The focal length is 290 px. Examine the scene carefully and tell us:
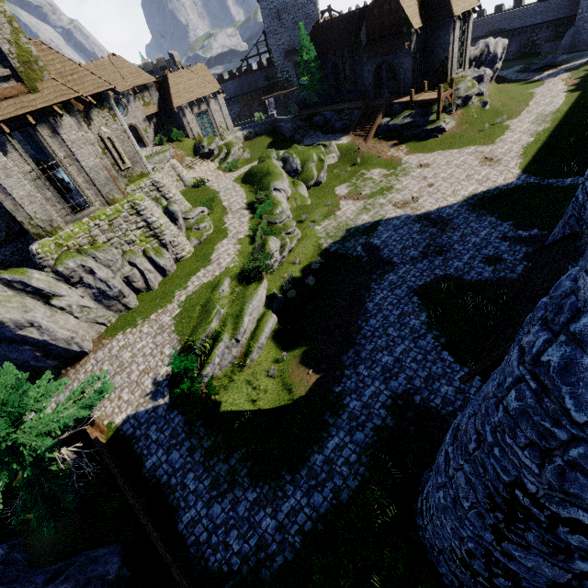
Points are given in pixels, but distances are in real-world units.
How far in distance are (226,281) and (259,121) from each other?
35.7m

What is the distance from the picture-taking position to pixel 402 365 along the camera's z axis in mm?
13828

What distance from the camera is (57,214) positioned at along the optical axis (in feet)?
57.3

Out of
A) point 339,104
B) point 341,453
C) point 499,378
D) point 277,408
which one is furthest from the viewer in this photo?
point 339,104

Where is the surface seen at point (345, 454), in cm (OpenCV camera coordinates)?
(206, 638, 1170)

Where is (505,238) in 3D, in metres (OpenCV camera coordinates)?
(13.39, -3.52, 18.59)

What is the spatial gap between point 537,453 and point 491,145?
3347cm

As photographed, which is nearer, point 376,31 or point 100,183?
point 100,183

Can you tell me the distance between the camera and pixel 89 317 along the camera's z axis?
17766 mm

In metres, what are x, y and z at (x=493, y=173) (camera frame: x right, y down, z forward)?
(16.51, -9.98, 24.30)

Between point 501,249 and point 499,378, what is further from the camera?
point 501,249

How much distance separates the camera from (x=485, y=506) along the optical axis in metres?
5.01

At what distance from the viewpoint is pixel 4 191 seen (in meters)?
15.6

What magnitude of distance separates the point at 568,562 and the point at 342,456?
8.13 meters

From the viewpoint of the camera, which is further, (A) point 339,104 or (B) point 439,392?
(A) point 339,104

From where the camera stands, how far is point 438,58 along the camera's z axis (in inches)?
1307

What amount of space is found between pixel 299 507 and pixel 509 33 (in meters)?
79.2

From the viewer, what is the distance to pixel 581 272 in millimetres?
3275

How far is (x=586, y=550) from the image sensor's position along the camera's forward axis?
150 inches

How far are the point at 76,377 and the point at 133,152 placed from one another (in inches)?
631

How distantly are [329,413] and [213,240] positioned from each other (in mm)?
16096

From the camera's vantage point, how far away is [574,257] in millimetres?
9180

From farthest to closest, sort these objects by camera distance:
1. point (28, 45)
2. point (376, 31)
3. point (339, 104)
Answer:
point (339, 104), point (376, 31), point (28, 45)
